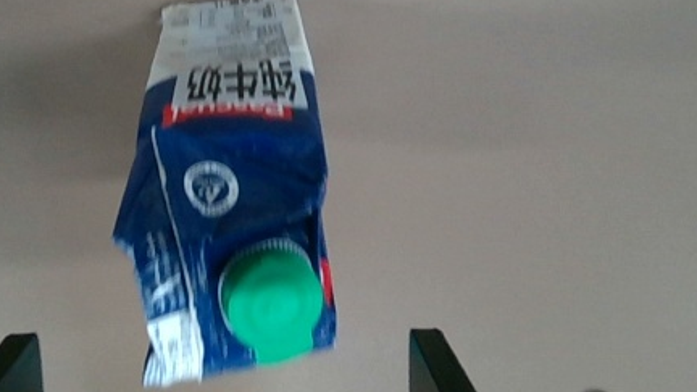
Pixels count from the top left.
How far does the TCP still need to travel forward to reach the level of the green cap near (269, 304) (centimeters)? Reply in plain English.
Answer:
In the pointing direction, the distance still to close between the jaws and the green cap near (269, 304) is 2.1cm.
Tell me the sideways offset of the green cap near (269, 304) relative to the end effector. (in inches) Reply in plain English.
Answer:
I need to move sideways to line up with the green cap near (269, 304), and the move is 0.5in to the right.
